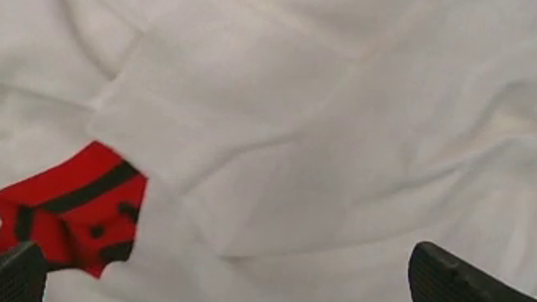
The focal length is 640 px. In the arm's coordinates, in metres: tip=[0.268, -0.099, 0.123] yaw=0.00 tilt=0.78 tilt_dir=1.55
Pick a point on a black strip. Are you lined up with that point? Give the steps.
Black strip: pixel (123, 172)
Where the gripper would land if it went straight down: (223, 223)
Error right in the picture ≈ -0.033 m
Error up in the picture ≈ 0.014 m
Picture right, in the arm's axes = (cos(yaw), sin(yaw)) = (cos(0.00), sin(0.00)) = (1.000, 0.000)
Picture up, in the arm's axes = (-sin(yaw), cos(yaw)) = (0.000, 1.000)
Move = error right × picture right + error up × picture up = -0.033 × (1.000, 0.000) + 0.014 × (0.000, 1.000) = (-0.033, 0.014) m
Target = tip + move = (0.268, -0.099) + (-0.033, 0.014) = (0.235, -0.085) m
Distance to move = √((-0.033)² + 0.014²) = 0.036 m
Lined up (within 0.02 m)? 0.036 ≥ 0.02, so no
